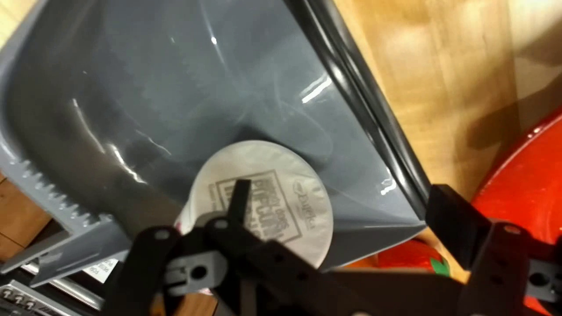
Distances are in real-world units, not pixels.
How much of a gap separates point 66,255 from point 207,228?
6.37 inches

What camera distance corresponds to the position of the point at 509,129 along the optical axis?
0.163m

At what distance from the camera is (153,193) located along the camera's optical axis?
24.8cm

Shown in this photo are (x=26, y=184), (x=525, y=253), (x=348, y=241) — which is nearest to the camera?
(x=525, y=253)

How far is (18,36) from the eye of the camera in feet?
0.417

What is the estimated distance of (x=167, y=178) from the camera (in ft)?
0.821

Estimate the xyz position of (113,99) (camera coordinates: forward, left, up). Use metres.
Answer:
(0.212, 0.110, 0.038)

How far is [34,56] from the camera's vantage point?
0.488ft

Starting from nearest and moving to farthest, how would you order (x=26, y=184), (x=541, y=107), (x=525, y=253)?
(x=525, y=253), (x=541, y=107), (x=26, y=184)

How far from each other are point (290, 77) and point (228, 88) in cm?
4.0

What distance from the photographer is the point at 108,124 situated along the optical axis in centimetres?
22.2

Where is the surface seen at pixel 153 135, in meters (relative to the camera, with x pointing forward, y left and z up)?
(0.229, 0.091, 0.016)

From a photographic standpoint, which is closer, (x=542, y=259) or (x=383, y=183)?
(x=542, y=259)

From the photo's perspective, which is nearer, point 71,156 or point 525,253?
point 525,253

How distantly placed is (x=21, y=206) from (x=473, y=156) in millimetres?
2029

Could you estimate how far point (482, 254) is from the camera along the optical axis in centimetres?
9.4

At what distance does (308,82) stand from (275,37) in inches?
1.13

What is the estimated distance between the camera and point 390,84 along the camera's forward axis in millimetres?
163

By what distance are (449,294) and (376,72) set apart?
108 millimetres

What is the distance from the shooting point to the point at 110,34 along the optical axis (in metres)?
0.181

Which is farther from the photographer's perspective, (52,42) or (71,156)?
(71,156)

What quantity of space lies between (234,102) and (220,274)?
11.2cm

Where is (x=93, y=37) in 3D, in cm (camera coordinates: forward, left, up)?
(18.0, 10.5, 6.7)
